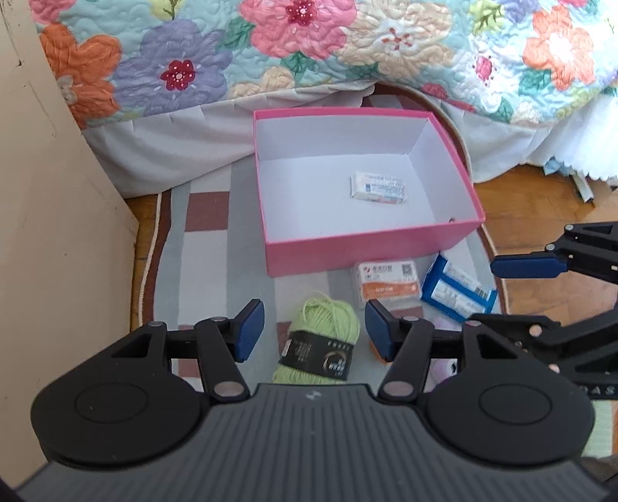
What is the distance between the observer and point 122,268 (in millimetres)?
325

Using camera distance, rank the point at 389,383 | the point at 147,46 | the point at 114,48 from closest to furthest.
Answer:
the point at 389,383 < the point at 114,48 < the point at 147,46

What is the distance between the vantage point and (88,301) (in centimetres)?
23.2

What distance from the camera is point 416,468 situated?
3.5cm

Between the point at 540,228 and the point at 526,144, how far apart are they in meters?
0.207

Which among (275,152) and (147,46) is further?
(275,152)

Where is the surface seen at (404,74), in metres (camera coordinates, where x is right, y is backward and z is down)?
(0.141, -0.369, -0.248)

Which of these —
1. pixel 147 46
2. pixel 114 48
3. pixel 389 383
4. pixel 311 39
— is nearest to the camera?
pixel 389 383

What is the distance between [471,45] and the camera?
0.302 metres

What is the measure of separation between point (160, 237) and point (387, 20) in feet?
1.429

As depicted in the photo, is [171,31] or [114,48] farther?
[171,31]

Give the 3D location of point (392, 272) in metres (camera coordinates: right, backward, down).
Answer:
(0.107, -0.369, 0.045)

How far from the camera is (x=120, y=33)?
0.202 m

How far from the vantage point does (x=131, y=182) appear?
0.377 m

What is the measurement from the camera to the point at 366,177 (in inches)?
17.44

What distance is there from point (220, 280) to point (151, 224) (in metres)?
0.149

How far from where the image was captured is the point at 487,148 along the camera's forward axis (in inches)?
17.95

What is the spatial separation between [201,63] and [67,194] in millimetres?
238

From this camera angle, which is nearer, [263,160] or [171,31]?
[171,31]

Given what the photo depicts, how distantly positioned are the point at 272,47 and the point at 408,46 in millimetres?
193

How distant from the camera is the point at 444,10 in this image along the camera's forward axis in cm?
24.4

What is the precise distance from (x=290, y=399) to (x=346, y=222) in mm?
383

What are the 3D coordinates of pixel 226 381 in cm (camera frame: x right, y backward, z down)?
(-2.1, -6.3, 3.6)
